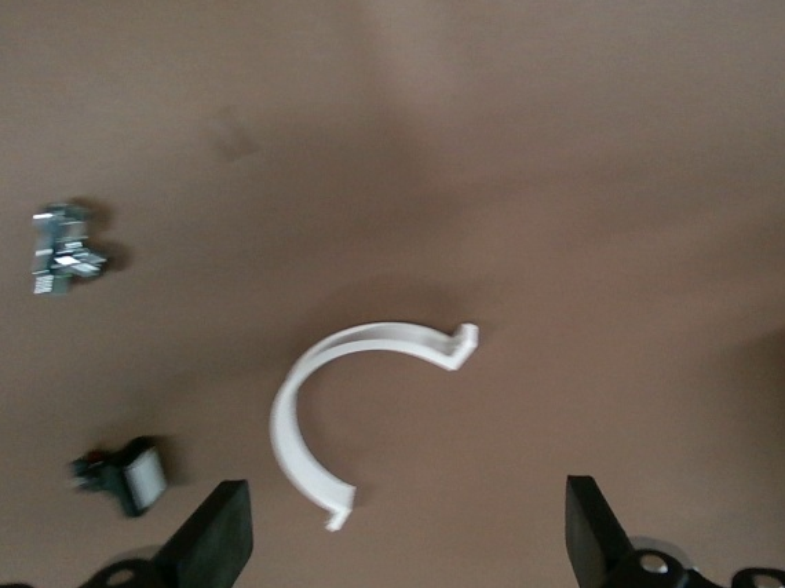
> In gripper-forward terms, how far away is the white curved strip from the tips? Tell me briefly.
19.9 centimeters forward.
> Does the small metal bolt at pixel column 769, row 584 appear on the right-hand side relative to the gripper? Reply YES or NO.
YES.
